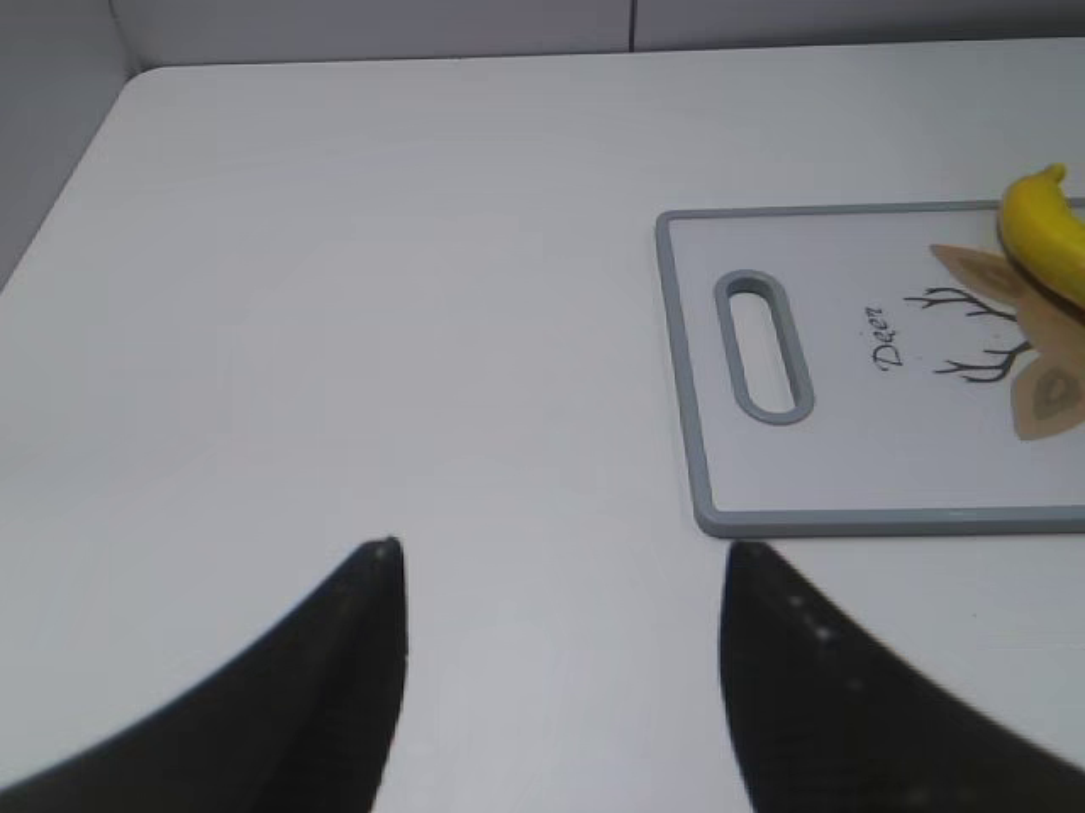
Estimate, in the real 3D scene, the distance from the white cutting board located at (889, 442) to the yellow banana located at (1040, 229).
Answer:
16.3 centimetres
